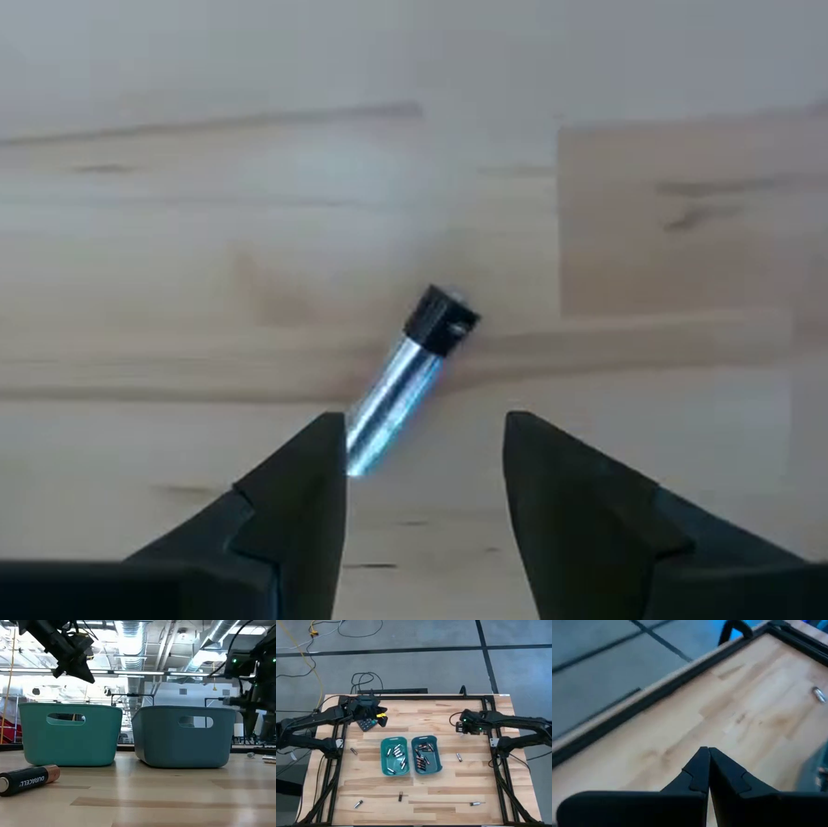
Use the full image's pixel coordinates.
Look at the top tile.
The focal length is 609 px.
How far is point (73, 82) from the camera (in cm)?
15.7
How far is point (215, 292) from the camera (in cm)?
15.8
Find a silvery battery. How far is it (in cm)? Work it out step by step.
Location: (400, 382)
Endpoints: (381, 371), (421, 400)
Size in pixels = sqrt((421 - 381)**2 + (400 - 371)**2) = 49 px
Real size ~ 1.2 cm
Depth = focal length * real size / size in pixels = 609 * 1.2 / 49 = 14.9 cm
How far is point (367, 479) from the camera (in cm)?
15.8
